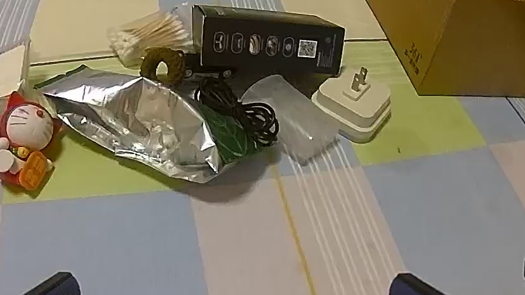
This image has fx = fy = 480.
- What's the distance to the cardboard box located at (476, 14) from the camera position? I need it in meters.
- about 0.385 meters
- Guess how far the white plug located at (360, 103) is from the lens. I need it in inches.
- about 15.9 inches
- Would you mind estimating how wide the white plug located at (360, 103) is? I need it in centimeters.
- about 6.4 centimeters
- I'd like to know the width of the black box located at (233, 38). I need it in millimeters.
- about 53 millimeters
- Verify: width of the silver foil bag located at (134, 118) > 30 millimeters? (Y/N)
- Y
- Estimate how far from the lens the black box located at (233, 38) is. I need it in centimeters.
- about 39.2 centimeters
